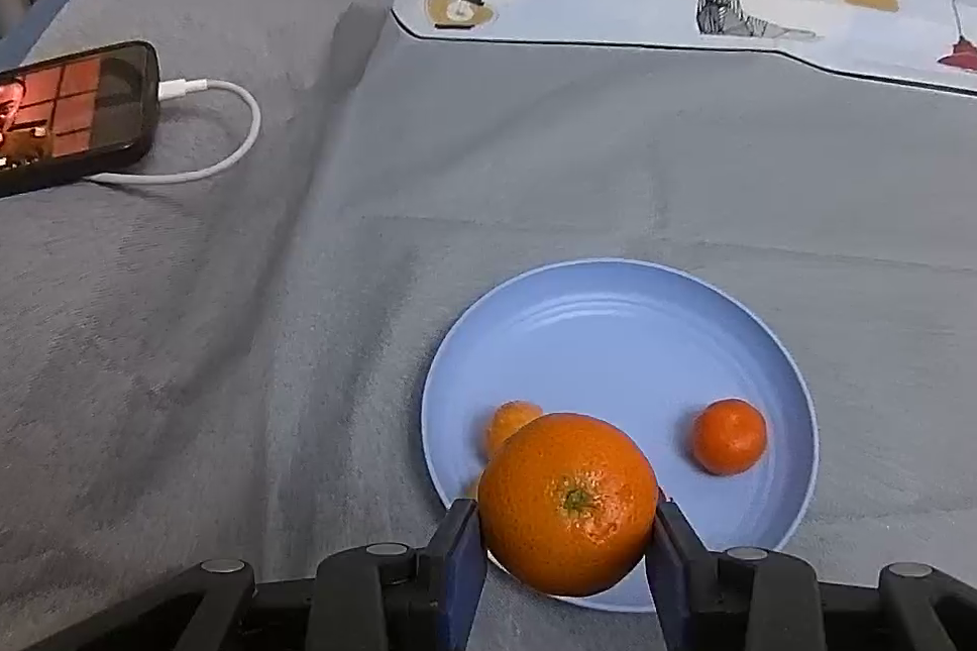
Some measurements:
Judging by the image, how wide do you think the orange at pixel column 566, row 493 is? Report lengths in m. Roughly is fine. 0.03 m
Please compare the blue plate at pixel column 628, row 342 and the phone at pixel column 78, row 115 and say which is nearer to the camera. The phone
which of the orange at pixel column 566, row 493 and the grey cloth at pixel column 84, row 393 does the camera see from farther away The grey cloth
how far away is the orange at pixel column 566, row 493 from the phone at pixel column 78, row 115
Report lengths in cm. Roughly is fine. 26 cm
